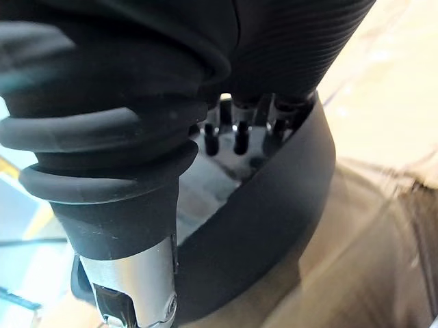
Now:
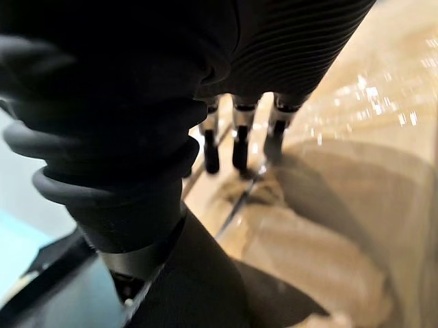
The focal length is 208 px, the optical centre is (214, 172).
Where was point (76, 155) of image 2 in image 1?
on the gripper
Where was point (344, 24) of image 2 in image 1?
on the gripper
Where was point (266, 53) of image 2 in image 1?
on the gripper
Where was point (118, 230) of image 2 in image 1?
on the gripper
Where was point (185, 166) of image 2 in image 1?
on the gripper
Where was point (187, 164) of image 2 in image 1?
on the gripper
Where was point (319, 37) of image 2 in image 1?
on the gripper
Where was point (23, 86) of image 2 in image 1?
on the gripper
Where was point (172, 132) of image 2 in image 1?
on the gripper
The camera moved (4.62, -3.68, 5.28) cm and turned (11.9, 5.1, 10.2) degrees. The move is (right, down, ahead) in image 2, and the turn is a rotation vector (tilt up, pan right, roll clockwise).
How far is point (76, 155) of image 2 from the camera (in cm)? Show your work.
Same point in image 1: it moves with the camera, so can't triangulate
Depth ≈ 5.4 cm
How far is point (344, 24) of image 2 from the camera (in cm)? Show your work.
Same point in image 1: it moves with the camera, so can't triangulate
Depth ≈ 6.5 cm
